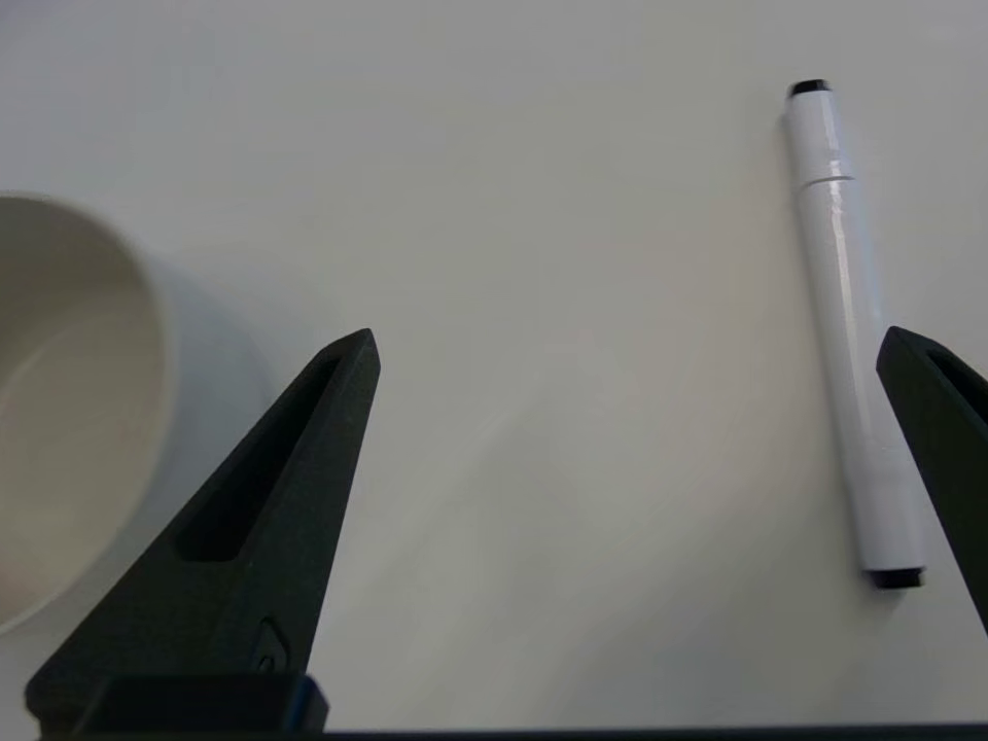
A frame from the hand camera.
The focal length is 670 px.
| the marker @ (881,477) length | 15.6 centimetres |
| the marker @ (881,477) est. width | 1.9 centimetres |
